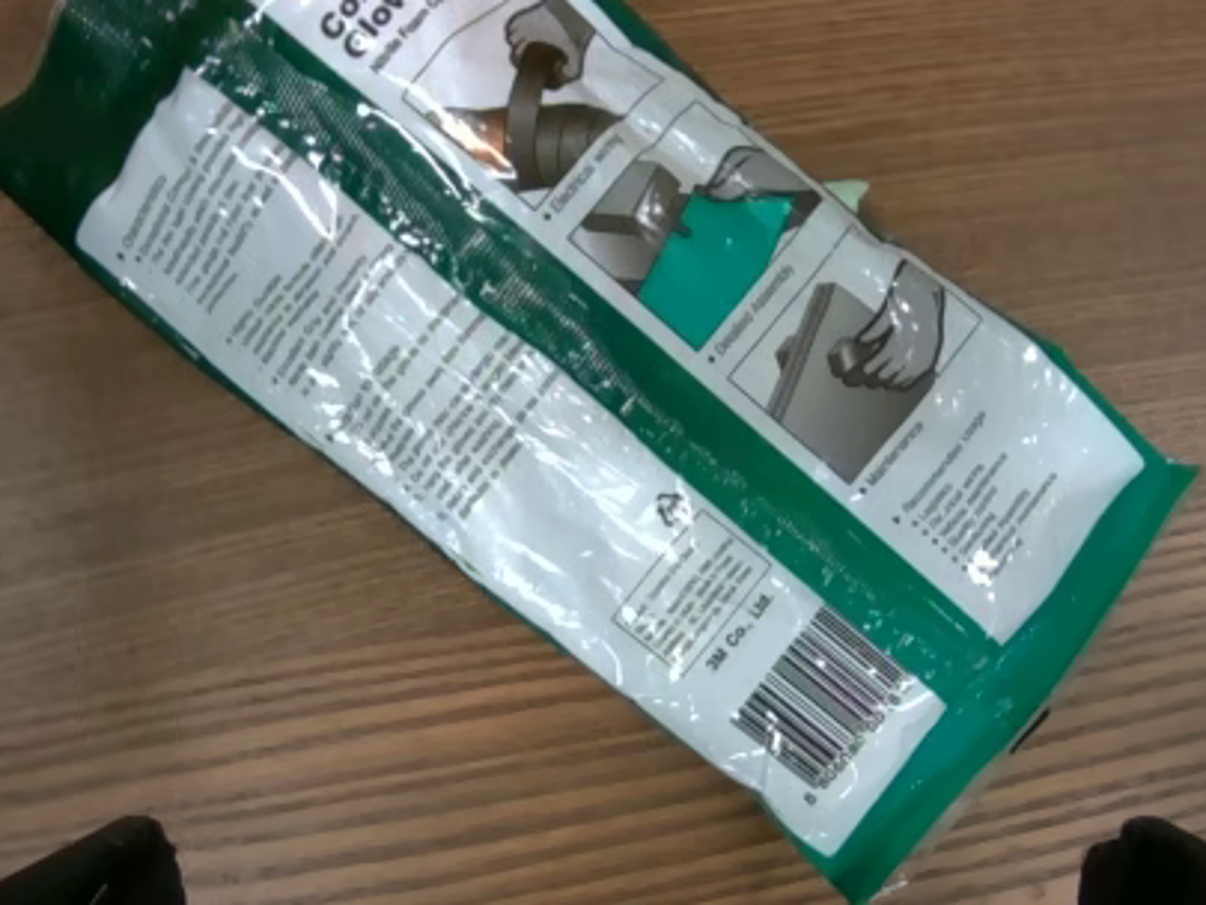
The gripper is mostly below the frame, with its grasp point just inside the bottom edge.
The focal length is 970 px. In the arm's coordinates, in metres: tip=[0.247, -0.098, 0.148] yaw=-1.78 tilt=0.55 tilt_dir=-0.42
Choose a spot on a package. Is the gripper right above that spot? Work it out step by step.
Package: pixel (796, 489)
Going straight down, the gripper lands at: (563, 699)
Error right in the picture ≈ 0.050 m
Error up in the picture ≈ 0.053 m
Picture right, in the arm's axes = (cos(yaw), sin(yaw)) = (cos(-1.78), sin(-1.78)) = (-0.208, -0.978)
Picture up, in the arm's axes = (-sin(yaw), cos(yaw)) = (0.978, -0.208)
Move = error right × picture right + error up × picture up = 0.050 × (-0.208, -0.978) + 0.053 × (0.978, -0.208) = (0.041, -0.060) m
Goal = tip + move = (0.247, -0.098) + (0.041, -0.060) = (0.288, -0.158) m
Length of the move = √(0.041² + (-0.060)²) = 0.073 m
Lined up (within 0.02 m)? 0.073 ≥ 0.02, so no
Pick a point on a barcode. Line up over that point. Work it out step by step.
Barcode: pixel (820, 704)
Going straight down, the gripper lands at: (563, 699)
Error right in the picture ≈ 0.060 m
Error up in the picture ≈ 0.002 m
Picture right, in the arm's axes = (cos(yaw), sin(yaw)) = (cos(-1.78), sin(-1.78)) = (-0.208, -0.978)
Picture up, in the arm's axes = (-sin(yaw), cos(yaw)) = (0.978, -0.208)
Move = error right × picture right + error up × picture up = 0.060 × (-0.208, -0.978) + 0.002 × (0.978, -0.208) = (-0.011, -0.059) m
Goal = tip + move = (0.247, -0.098) + (-0.011, -0.059) = (0.236, -0.157) m
Length of the move = √((-0.011)² + (-0.059)²) = 0.060 m
Lined up already (within 0.02 m)? 0.060 ≥ 0.02, so no
